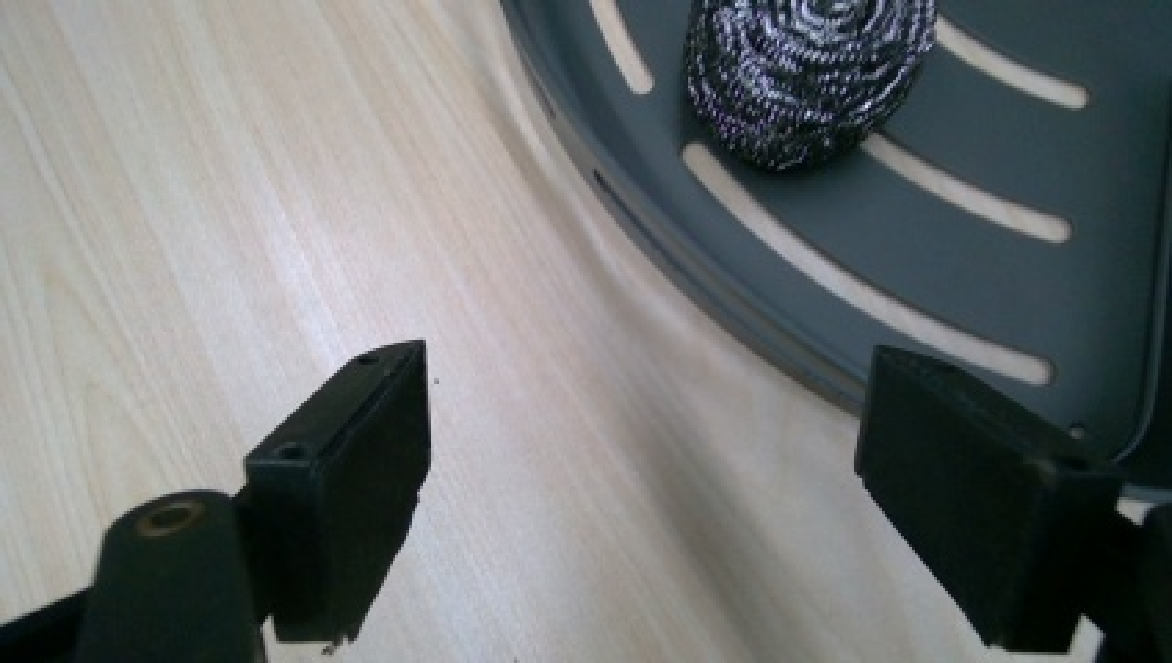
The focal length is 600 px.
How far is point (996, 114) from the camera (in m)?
0.173
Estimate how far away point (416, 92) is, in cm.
19.2
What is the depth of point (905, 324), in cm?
16.7
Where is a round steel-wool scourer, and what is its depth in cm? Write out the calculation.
Position in the image: (800, 64)
Edges: (686, 85), (910, 85)
Size in the image = 910 − 686 = 224 px
Real size ≈ 5.5 cm
Distance from the camera = focal length × real size ÷ size in the image = 600 × 5.5 ÷ 224 = 14.7 cm
